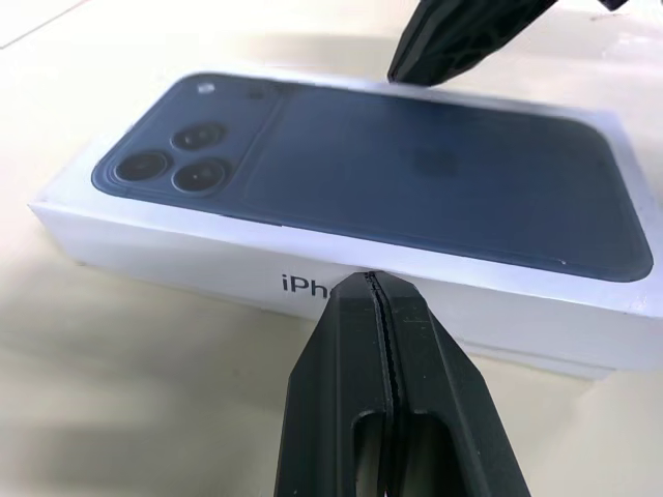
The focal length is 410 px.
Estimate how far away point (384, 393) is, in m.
0.059
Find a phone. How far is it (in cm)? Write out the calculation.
Location: (201, 145)
Endpoints: (135, 124), (633, 207)
Apparent size = √((633 - 135)² + (207 - 124)²) = 505 px
Actual size ≈ 15.1 cm
Distance = focal length × actual size / apparent size = 410 × 15.1 / 505 = 12.3 cm
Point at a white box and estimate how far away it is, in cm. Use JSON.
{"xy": [565, 323], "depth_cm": 9.6}
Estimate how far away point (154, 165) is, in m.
0.118
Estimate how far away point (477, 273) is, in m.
0.094
